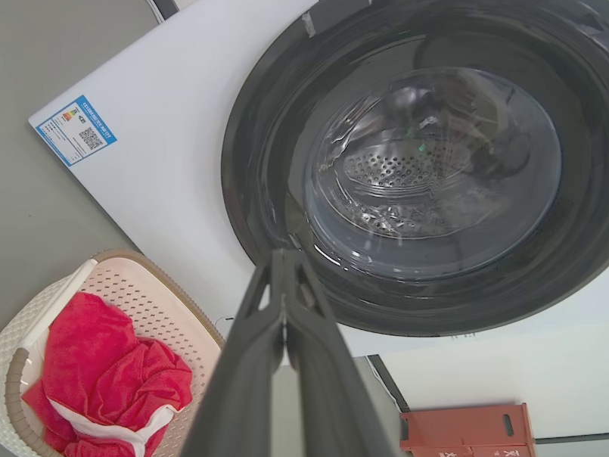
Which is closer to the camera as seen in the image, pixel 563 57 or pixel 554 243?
pixel 563 57

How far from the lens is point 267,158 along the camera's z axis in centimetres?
45.9

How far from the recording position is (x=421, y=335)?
1.919ft

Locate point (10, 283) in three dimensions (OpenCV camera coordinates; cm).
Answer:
(-36.9, 7.0, 44.3)

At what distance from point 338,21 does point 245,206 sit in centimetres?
25.9

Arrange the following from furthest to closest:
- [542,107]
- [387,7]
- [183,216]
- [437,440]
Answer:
[437,440], [183,216], [542,107], [387,7]

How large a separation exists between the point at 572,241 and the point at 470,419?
1451 millimetres

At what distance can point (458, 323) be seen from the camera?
1.833ft

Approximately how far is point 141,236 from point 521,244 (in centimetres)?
56.5

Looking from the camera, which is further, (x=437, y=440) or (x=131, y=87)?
(x=437, y=440)

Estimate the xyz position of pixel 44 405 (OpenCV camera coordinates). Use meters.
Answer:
(-0.307, 0.210, 0.424)

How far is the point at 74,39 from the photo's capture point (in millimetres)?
612

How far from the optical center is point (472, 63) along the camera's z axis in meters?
0.37

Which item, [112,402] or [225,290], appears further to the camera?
[225,290]

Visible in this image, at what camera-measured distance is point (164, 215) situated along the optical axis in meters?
0.56

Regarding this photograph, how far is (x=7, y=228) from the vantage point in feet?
1.49

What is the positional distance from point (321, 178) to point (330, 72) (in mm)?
155

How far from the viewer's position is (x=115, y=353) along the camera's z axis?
0.51 meters

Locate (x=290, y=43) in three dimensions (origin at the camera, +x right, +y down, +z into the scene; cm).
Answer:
(-1.5, -18.6, 35.9)

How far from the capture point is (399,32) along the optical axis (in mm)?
347

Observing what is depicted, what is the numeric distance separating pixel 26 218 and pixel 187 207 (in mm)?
215

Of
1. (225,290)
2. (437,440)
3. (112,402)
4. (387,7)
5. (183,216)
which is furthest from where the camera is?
(437,440)

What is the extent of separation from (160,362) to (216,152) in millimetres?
310
